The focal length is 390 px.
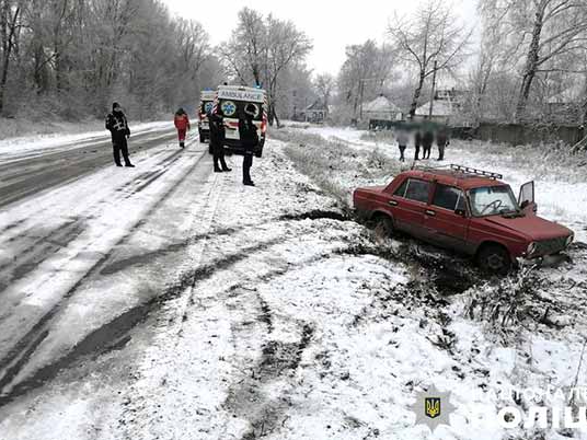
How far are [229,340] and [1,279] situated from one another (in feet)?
9.63

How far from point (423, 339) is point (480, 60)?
44.6 meters

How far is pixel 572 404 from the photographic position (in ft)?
11.5

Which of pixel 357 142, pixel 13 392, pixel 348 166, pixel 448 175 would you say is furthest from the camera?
pixel 357 142

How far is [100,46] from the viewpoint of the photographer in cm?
4244

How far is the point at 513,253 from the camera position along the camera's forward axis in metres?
6.39

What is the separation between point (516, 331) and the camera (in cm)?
484

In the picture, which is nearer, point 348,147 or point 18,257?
point 18,257

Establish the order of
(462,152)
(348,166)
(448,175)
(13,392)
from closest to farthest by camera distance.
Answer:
1. (13,392)
2. (448,175)
3. (348,166)
4. (462,152)

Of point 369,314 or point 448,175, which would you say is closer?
point 369,314

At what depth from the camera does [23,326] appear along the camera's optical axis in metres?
3.82

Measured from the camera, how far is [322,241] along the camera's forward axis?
23.4 ft

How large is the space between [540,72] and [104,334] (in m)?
32.8

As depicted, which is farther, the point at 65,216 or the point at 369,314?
the point at 65,216

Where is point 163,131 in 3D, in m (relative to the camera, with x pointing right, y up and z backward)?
(-9.76, 6.64, -29.90)

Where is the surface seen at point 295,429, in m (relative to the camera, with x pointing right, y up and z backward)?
(0.01, -1.55, -2.91)

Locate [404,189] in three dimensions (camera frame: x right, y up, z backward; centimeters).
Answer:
(238, 64, -838)

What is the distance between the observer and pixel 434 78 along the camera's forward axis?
42487mm

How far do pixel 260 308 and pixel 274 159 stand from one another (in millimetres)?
12471

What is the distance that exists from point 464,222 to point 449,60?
3972 centimetres

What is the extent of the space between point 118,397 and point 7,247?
12.3 feet

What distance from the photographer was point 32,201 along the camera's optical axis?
782 centimetres

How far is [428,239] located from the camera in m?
7.78
